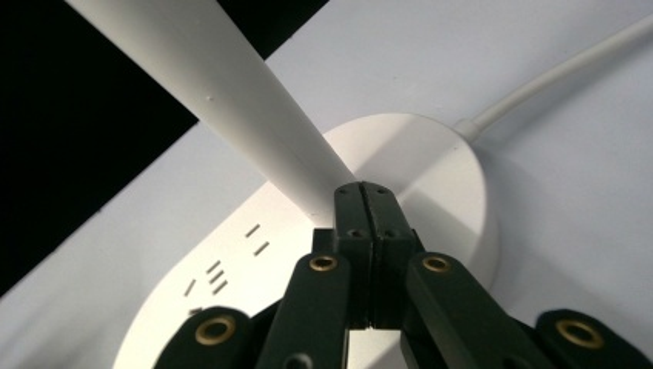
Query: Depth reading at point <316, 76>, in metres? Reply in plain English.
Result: The camera depth at point <316, 76> is 0.272 m.
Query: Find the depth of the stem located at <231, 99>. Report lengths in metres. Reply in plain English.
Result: In camera coordinates, the stem located at <231, 99> has a depth of 0.079 m.
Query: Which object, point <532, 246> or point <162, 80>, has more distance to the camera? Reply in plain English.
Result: Of point <532, 246> and point <162, 80>, the more distant from the viewpoint is point <532, 246>.
